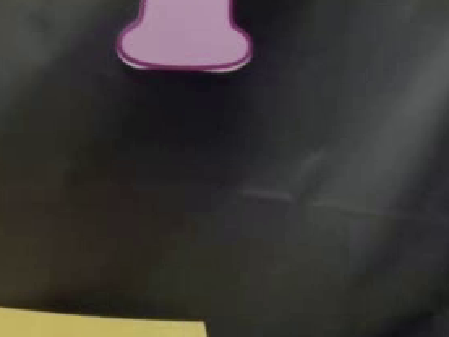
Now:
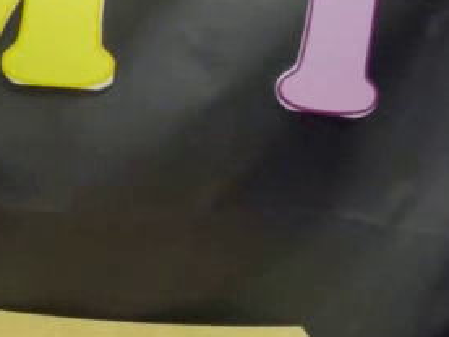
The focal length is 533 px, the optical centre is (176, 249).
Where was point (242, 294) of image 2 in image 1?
[129, 280]
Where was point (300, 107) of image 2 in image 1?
[149, 65]
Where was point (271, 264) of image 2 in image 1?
[157, 247]
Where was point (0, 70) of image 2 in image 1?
out of view
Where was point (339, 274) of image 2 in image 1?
[244, 259]
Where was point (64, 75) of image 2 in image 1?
out of view
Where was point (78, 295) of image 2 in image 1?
out of view
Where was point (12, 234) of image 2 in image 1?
out of view
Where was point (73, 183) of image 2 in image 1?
out of view
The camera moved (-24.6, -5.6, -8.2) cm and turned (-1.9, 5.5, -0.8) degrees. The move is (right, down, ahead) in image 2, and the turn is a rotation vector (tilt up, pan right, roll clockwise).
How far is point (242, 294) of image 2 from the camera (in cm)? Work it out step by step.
Same point in image 1: (129, 280)
Lens distortion: too large to triangulate
Depth: about 83.8 cm
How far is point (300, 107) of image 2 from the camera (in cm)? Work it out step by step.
Same point in image 1: (149, 65)
Lens distortion: too large to triangulate
Depth: about 70.7 cm
